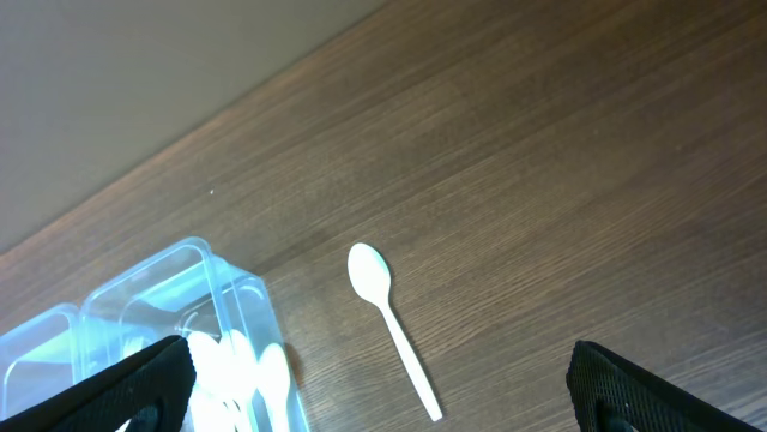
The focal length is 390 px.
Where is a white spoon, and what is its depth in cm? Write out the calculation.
Location: (272, 364)
Edge pixels: (259, 387), (289, 387)
Apparent span = 289 - 259 = 30 px
Physical span: about 2.8 cm
Depth = focal length * physical span / apparent span = 390 * 2.8 / 30 = 36.4 cm
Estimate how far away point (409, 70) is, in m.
0.444
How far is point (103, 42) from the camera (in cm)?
38.3
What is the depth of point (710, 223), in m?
0.308
